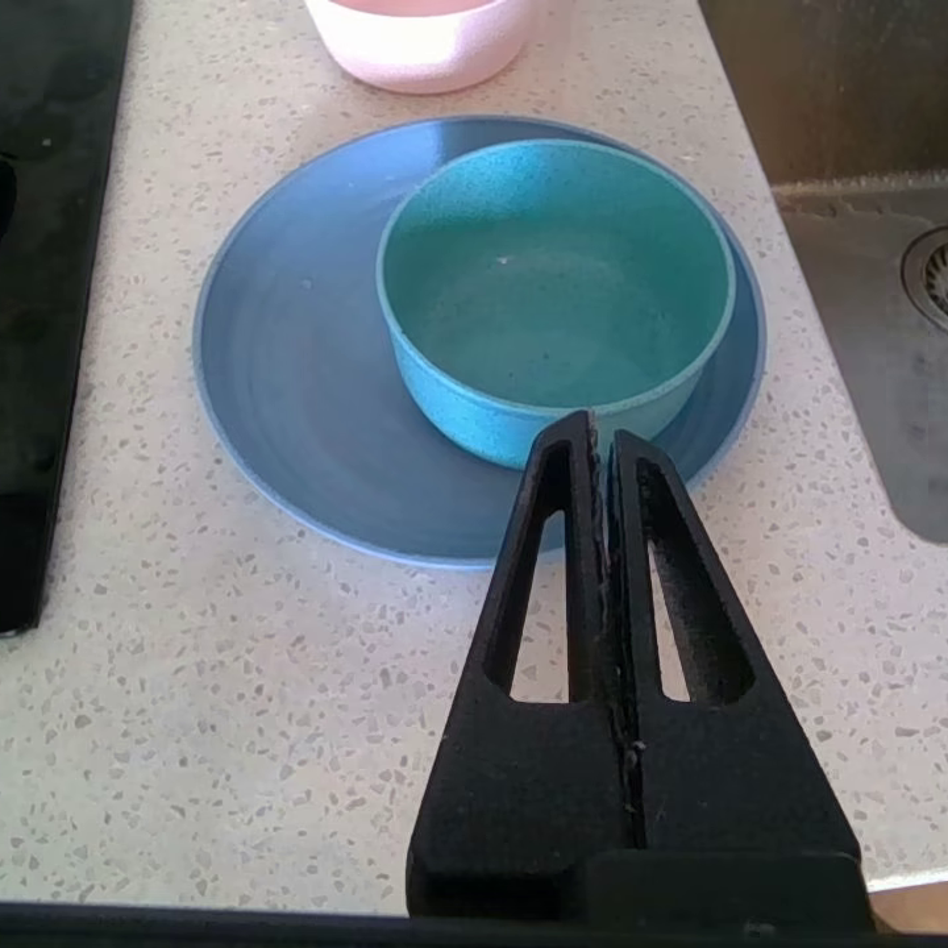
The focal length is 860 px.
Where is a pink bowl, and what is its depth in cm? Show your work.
Position in the image: (421, 48)
Edge pixels: (327, 46), (523, 46)
Span in the image = 523 − 327 = 196 px
Real span ≈ 8.9 cm
Depth = focal length × real span ÷ span in the image = 860 × 8.9 ÷ 196 = 39.1 cm
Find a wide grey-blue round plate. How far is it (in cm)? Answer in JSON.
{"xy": [328, 436], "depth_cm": 28.6}
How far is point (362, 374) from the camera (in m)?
0.303
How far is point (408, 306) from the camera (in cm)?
29.8
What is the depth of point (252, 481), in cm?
26.7
